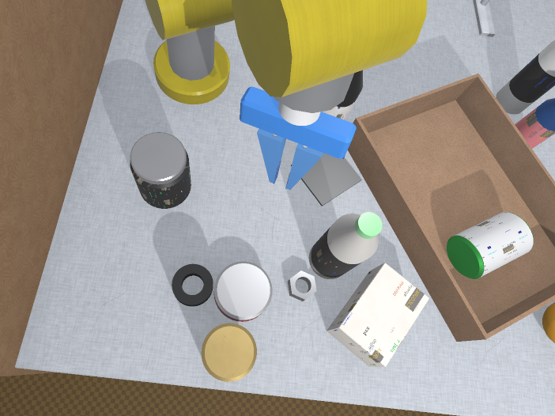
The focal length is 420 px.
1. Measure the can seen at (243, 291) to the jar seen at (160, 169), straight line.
about 20.8 centimetres
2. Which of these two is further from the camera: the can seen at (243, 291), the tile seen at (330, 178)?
the tile
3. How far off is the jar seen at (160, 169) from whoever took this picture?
about 57.3 centimetres
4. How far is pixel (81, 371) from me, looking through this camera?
about 57.1 centimetres
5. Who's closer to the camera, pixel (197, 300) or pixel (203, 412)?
pixel (197, 300)
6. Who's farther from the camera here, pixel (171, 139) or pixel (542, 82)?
pixel (542, 82)
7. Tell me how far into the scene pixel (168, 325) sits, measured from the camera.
about 60.9 centimetres
